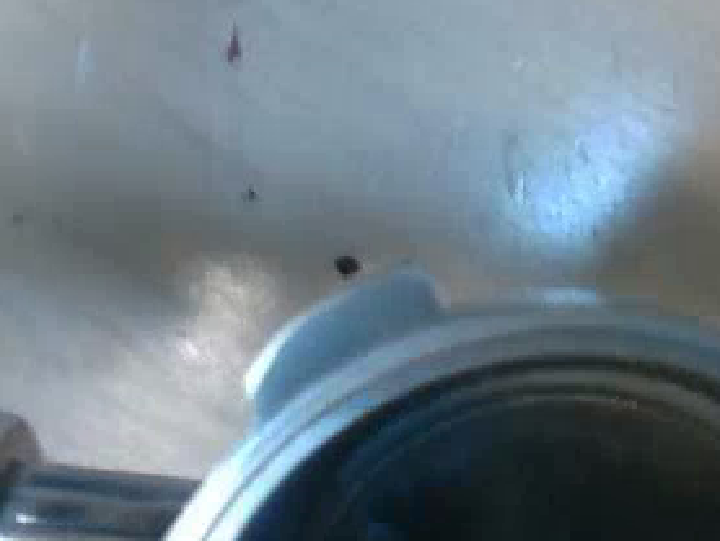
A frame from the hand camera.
- Can you tell how far the surface at <708, 203> is from the camera? Measure in millimetres. Roughly is fine. Digits only.
= 242
- Based on this photo, what's the distance between the surface at <270, 86> and the surface at <94, 392>? Measure in millimetres. Roughly is fine. Digits only.
= 59
- Guess how far the surface at <687, 66> is from the lens. Measure in millimetres. Roughly is fine. Digits only.
= 241
- At what distance from the camera does the surface at <94, 392> appear? Measure in millimetres. Roughly is fine. Digits only.
= 271
- Find the depth of the surface at <270, 86>. Measure in millimetres. Roughly is fine. Digits only.
= 258
- In the actual world, the surface at <708, 203> is how far from the surface at <335, 97>? Measure in millimetres. Roughly is fine. Digits only.
= 62
